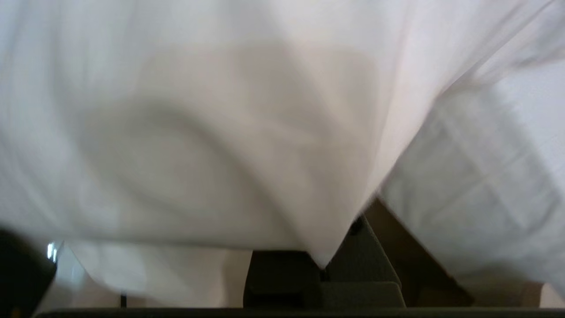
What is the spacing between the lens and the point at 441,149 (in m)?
0.334

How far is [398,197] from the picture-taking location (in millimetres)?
434

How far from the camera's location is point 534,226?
0.350 m

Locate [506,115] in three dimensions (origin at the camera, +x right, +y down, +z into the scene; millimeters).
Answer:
(226, -47, 286)

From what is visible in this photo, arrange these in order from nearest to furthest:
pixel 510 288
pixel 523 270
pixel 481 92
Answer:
pixel 481 92 < pixel 523 270 < pixel 510 288

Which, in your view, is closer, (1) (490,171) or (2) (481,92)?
(2) (481,92)

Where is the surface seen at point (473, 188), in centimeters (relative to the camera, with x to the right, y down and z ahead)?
(23.6, 3.3, 35.1)

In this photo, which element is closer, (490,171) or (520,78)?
(520,78)

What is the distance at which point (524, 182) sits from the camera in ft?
1.043

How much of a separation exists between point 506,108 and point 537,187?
0.347 feet

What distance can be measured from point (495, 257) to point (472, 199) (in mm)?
139

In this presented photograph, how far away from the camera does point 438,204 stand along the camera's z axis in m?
0.400

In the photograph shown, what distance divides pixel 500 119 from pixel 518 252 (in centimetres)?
22.7

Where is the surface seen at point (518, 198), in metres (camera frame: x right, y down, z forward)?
(0.279, 0.044, 0.334)

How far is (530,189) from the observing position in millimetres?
320

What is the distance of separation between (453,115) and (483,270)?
1.059ft

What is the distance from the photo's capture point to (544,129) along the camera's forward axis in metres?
0.297

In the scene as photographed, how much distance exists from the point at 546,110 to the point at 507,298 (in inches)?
13.93

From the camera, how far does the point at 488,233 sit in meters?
0.395

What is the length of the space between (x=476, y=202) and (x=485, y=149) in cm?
9.0

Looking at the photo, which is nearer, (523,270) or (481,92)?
(481,92)

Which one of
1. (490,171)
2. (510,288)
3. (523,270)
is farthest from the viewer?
(510,288)

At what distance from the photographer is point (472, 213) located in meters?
0.380
